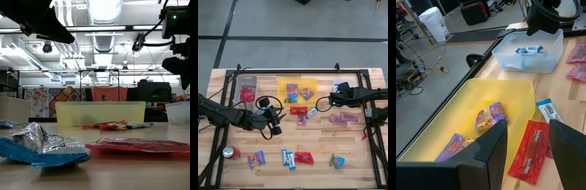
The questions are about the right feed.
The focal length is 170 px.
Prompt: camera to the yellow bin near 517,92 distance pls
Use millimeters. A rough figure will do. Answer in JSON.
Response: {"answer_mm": 387}

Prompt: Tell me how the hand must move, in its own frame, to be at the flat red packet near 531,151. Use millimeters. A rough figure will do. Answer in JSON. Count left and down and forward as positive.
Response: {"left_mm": -21, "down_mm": 136, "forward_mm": 152}

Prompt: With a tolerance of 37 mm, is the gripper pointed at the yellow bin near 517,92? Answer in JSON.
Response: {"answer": false}

